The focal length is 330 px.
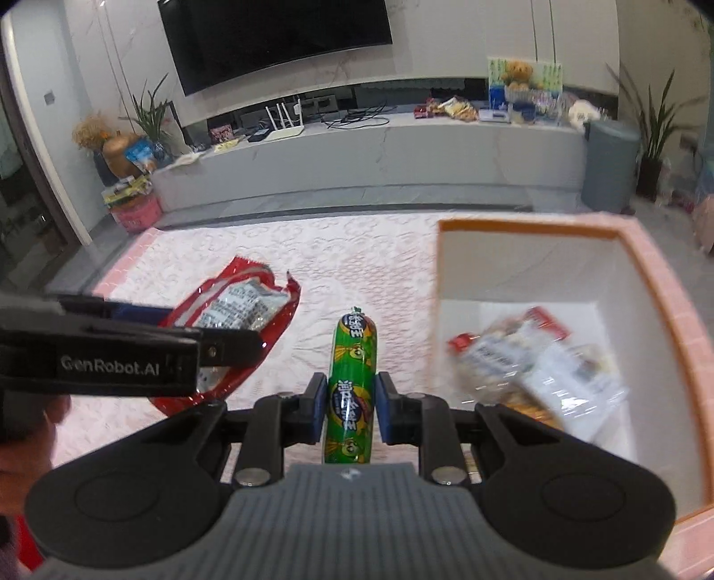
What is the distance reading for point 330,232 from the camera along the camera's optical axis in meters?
0.556

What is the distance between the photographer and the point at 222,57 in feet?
4.334

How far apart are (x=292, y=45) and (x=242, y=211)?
933 mm

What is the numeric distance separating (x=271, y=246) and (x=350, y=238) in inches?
5.42

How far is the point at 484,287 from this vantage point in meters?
0.366

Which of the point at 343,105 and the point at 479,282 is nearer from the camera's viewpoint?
the point at 479,282

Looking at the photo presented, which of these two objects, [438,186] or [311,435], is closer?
[311,435]

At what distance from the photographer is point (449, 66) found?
4.223ft

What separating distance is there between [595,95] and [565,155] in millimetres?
485

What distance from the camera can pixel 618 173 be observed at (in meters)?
0.988

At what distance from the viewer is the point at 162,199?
1.894 meters

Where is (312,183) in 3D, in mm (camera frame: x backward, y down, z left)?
(-1655, -605, 222)

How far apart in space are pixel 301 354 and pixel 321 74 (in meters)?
1.629

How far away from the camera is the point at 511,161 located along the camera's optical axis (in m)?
1.316

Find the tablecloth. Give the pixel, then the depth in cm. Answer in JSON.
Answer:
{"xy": [357, 249], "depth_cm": 50.3}

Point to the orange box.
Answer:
(670,290)

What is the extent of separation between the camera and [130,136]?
1.691 meters

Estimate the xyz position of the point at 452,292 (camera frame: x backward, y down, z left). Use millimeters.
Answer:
(-384, -9, -115)

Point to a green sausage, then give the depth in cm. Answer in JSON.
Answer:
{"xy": [350, 379], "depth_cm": 12.5}

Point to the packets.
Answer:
[535, 357]

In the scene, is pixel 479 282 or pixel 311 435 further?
pixel 479 282
